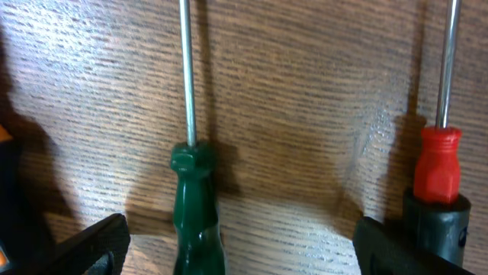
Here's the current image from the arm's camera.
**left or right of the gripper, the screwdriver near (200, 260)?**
Confirmed: left.

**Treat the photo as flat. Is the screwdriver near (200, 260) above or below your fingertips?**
In the photo, the screwdriver near (200, 260) is below the fingertips.

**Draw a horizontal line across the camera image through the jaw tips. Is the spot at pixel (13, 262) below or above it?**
The spot at pixel (13, 262) appears below the jaw tips in the camera image.

